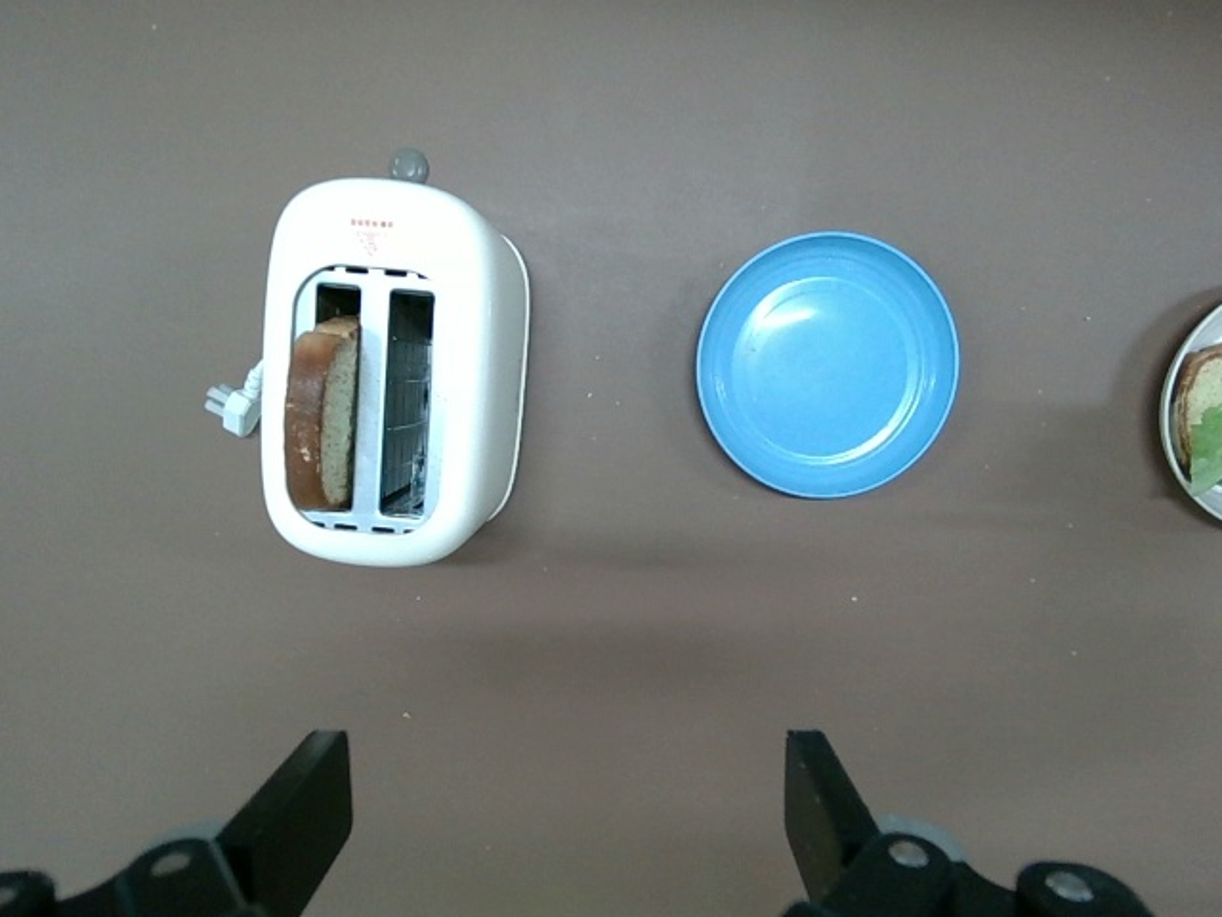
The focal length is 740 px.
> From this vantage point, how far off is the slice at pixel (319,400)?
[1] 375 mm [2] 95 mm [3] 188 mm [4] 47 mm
[1] 375 mm
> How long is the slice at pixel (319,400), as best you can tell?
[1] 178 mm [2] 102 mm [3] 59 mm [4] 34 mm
[2] 102 mm
